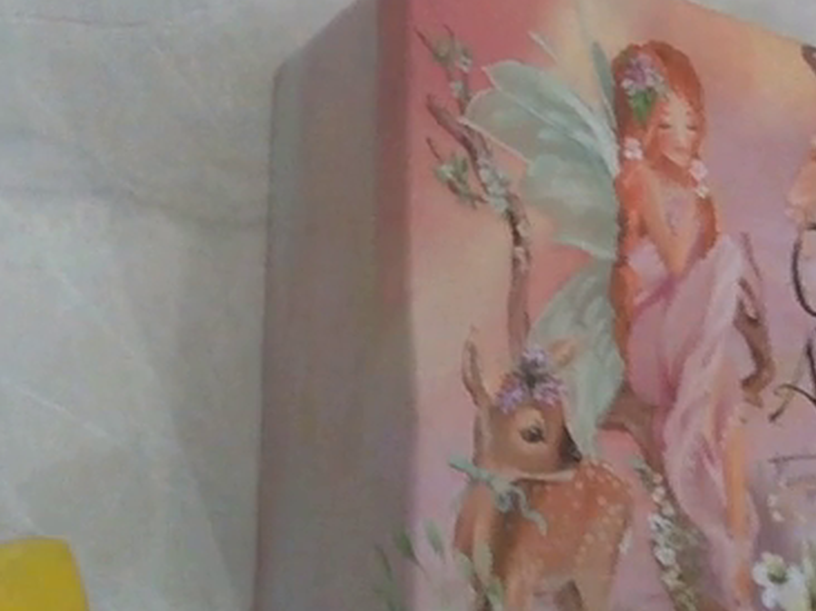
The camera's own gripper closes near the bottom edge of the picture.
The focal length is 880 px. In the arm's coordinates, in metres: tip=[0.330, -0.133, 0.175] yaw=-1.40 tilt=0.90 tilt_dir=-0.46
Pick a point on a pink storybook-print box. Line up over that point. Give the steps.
Pink storybook-print box: at (643, 440)
Going straight down, the gripper lands at: (136, 515)
Error right in the picture ~ 0.086 m
Error up in the picture ~ 0.018 m
Picture right, in the arm's axes = (cos(yaw), sin(yaw)) = (cos(-1.40), sin(-1.40)) = (0.170, -0.985)
Picture up, in the arm's axes = (-sin(yaw), cos(yaw)) = (0.985, 0.170)
Move = error right * picture right + error up * picture up = 0.086 * (0.170, -0.985) + 0.018 * (0.985, 0.170) = (0.032, -0.082) m
Target = tip + move = (0.330, -0.133) + (0.032, -0.082) = (0.362, -0.215) m
Length of the move = sqrt(0.032**2 + (-0.082)**2) = 0.088 m
Already lined up (within 0.02 m)? 0.088 >= 0.02, so no
